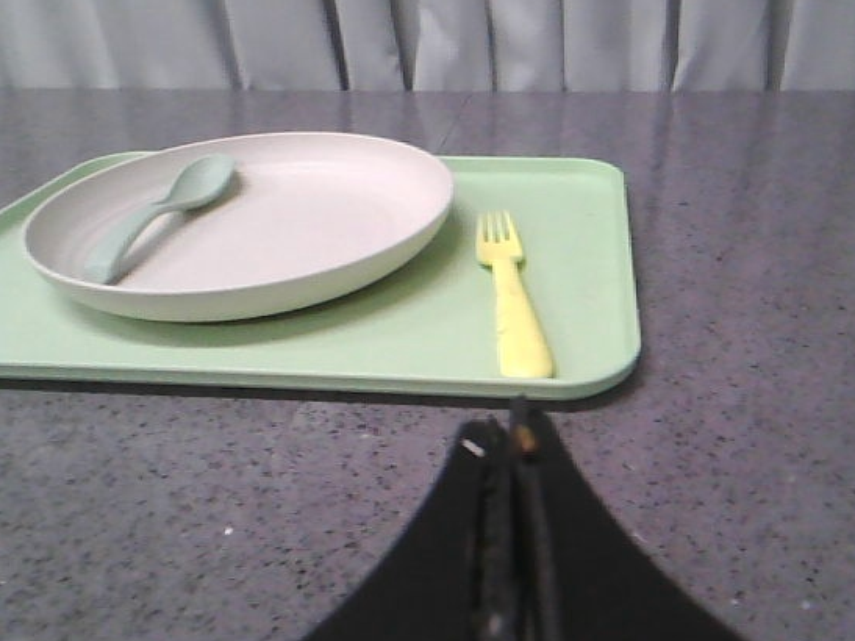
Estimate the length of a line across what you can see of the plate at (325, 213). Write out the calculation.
True span ≈ 21.2 cm
Edges: (29, 257), (450, 197)
Span in the image = √((450 - 29)² + (257 - 197)²) = 425 px
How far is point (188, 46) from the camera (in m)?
0.767
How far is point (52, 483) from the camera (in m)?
0.275
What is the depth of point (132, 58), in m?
0.781
